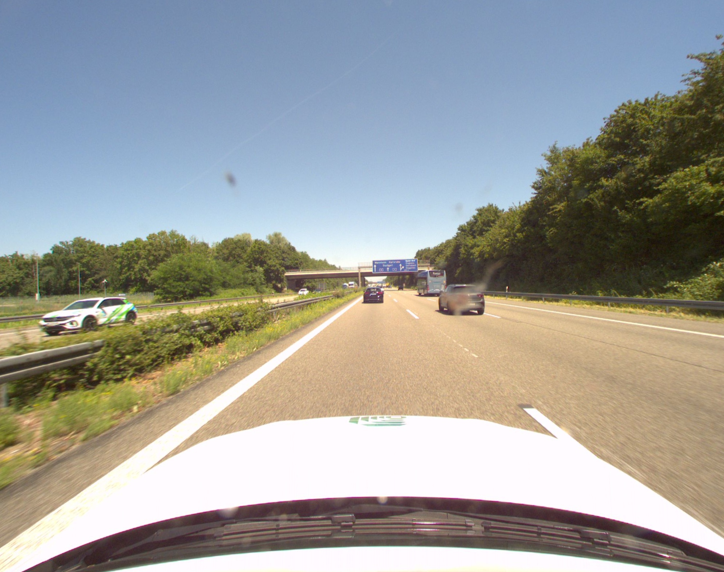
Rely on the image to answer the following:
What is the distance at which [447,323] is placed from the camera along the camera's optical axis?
14020 millimetres

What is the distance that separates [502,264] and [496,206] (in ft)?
67.5

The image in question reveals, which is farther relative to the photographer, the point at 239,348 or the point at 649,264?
the point at 649,264

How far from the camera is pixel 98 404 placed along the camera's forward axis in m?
4.40

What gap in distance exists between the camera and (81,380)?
5669 millimetres

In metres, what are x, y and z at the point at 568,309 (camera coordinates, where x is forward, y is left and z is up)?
(20.16, -12.06, -1.34)

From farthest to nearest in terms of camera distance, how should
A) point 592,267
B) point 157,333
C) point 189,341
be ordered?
point 592,267, point 189,341, point 157,333

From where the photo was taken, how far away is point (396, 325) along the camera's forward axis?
44.7 feet

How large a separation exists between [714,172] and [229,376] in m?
24.4

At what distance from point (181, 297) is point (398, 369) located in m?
79.5

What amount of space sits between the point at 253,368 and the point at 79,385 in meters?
2.69

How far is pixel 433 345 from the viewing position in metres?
8.90

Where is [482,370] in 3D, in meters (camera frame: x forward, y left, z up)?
(6.16, -2.13, -1.47)

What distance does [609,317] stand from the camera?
14783 mm

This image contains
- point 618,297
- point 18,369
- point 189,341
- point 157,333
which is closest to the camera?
point 18,369

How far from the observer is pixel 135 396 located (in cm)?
487

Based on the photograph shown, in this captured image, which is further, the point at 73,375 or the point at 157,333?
the point at 157,333

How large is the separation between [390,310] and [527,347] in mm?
13442

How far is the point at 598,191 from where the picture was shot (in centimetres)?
2573

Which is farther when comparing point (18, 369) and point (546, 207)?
point (546, 207)

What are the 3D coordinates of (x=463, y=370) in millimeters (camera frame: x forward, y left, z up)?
(6170, -1799, -1467)

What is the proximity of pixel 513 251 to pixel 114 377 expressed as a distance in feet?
141

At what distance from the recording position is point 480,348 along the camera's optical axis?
8342mm
